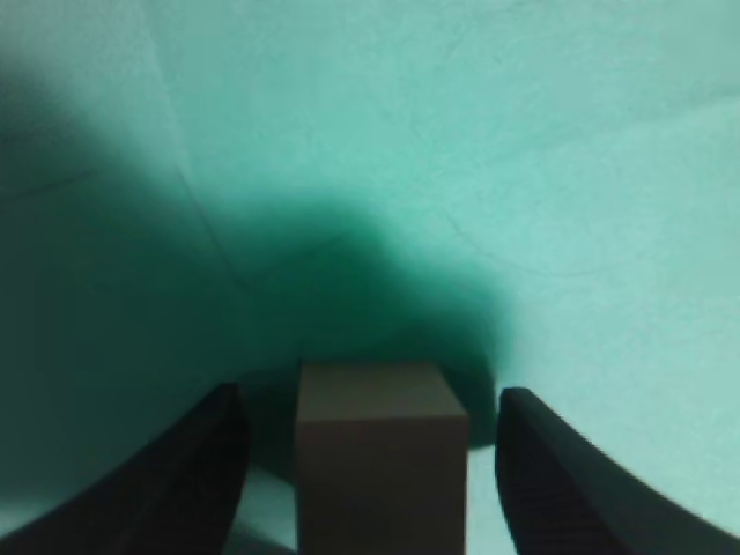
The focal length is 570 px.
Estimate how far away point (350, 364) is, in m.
0.124
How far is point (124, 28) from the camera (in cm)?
11.4
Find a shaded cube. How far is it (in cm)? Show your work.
Pixel: (382, 428)
Endpoints: (296, 459), (466, 459)
Span in pixels = 466 - 296 = 170 px
Real span ~ 2.9 cm
Depth = focal length * real span / span in pixels = 570 * 2.9 / 170 = 9.7 cm
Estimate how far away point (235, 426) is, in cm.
11.0
